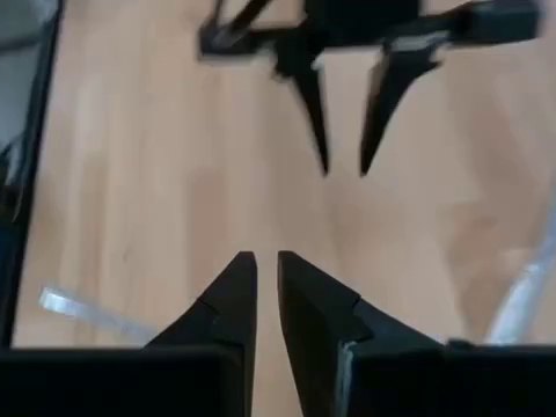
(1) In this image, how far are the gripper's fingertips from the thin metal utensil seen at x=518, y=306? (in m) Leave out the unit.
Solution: 0.302
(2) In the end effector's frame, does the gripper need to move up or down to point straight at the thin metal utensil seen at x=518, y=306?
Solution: down
